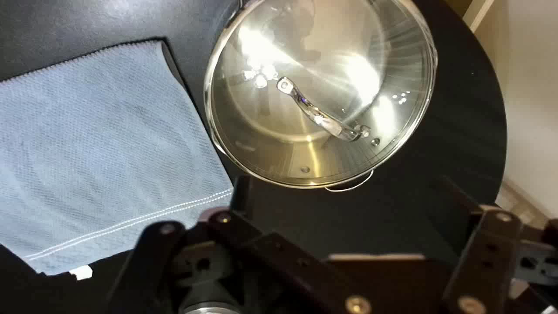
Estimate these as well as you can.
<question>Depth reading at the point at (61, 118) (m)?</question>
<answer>0.436 m.</answer>
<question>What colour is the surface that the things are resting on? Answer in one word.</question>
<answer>Black</answer>
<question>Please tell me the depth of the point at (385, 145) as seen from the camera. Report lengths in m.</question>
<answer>0.423 m.</answer>
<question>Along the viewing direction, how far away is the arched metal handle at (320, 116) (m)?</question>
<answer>0.296 m.</answer>
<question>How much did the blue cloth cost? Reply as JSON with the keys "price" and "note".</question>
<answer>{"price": null, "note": "The price can't be told from the photo."}</answer>
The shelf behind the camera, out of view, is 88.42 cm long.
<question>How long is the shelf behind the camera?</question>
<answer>The shelf behind the camera is 88.42 cm long.</answer>
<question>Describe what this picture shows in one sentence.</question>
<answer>A shiny metal pot with a clear lid sits on a dark round-edged surface beside a folded blue cloth, with parts of a dark gripper along the bottom of the view.</answer>
